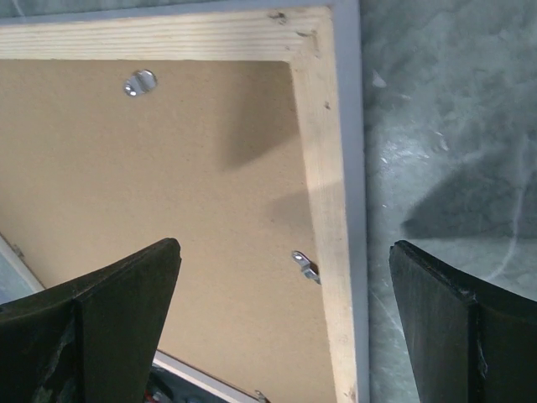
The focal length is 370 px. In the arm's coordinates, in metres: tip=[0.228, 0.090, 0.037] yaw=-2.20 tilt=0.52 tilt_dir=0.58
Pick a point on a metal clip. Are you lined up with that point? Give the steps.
Metal clip: at (303, 260)
Going straight down, the gripper lands at: (305, 218)
Offset right in the image ≈ -0.001 m
Offset up in the image ≈ -0.028 m
Image right, in the arm's axes = (cos(yaw), sin(yaw)) = (cos(-2.20), sin(-2.20)) = (-0.589, -0.808)
Image up, in the arm's axes = (-sin(yaw), cos(yaw)) = (0.808, -0.589)
Move = offset right * image right + offset up * image up = -0.001 * (-0.589, -0.808) + (-0.028) * (0.808, -0.589) = (-0.022, 0.017) m
New position = tip + move = (0.228, 0.090) + (-0.022, 0.017) = (0.206, 0.107) m
Distance to move = sqrt((-0.022)^2 + 0.017^2) = 0.028 m
Lined up (within 0.02 m)? 0.028 >= 0.02, so no
